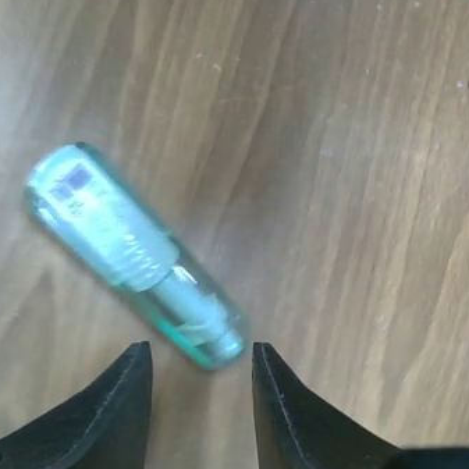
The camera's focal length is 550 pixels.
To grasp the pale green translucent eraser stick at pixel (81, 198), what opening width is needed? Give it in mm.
25 mm, roughly.
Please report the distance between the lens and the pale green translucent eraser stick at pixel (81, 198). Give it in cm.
Somewhere near 16.2 cm.
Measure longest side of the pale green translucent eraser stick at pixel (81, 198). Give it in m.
I'd put the pale green translucent eraser stick at pixel (81, 198) at 0.088 m.
